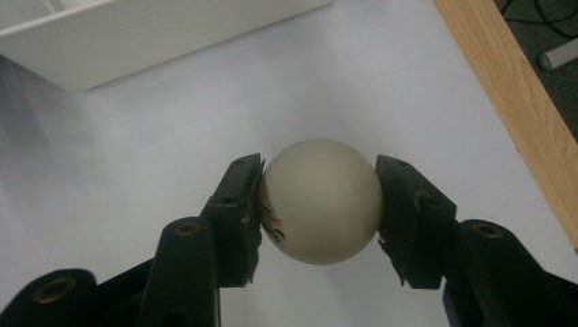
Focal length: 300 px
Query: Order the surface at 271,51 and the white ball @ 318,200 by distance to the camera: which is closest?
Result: white ball @ 318,200
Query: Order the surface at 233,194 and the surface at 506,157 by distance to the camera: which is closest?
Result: surface at 233,194
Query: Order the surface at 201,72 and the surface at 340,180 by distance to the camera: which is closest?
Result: surface at 340,180
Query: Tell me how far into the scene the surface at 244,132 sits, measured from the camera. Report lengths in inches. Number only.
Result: 10.4
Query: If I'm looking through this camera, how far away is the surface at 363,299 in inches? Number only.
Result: 10.2
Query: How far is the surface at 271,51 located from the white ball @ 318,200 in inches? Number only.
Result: 9.0
